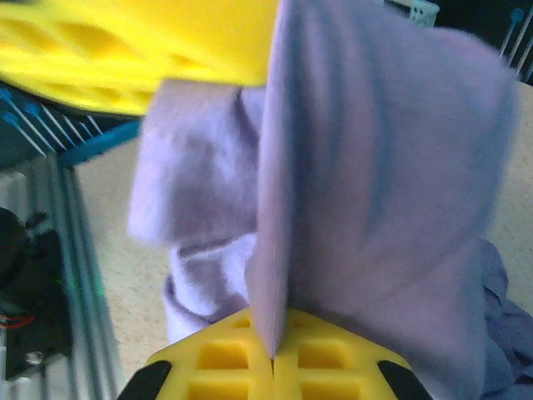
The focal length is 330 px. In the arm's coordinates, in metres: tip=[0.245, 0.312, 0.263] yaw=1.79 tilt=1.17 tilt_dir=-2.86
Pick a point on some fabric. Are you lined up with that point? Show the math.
Fabric: at (360, 164)
Going straight down, the gripper lands at: (272, 324)
Offset right in the picture ≈ 0.025 m
Offset up in the picture ≈ 0.016 m
Picture right, in the arm's axes = (cos(yaw), sin(yaw)) = (cos(1.79), sin(1.79)) = (-0.217, 0.976)
Picture up, in the arm's axes = (-sin(yaw), cos(yaw)) = (-0.976, -0.217)
Move = offset right × picture right + offset up × picture up = 0.025 × (-0.217, 0.976) + 0.016 × (-0.976, -0.217) = (-0.021, 0.021) m
Target = tip + move = (0.245, 0.312) + (-0.021, 0.021) = (0.224, 0.333) m
Distance to move = √((-0.021)² + 0.021²) = 0.030 m
Lined up (within 0.02 m)? 0.030 ≥ 0.02, so no
